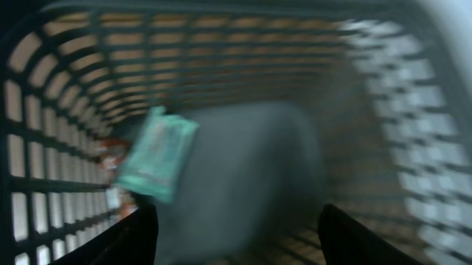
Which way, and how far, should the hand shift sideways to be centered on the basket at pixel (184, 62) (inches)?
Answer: left 2 inches
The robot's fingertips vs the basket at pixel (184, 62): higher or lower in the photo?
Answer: lower
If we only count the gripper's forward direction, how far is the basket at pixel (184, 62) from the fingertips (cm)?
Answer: 19 centimeters
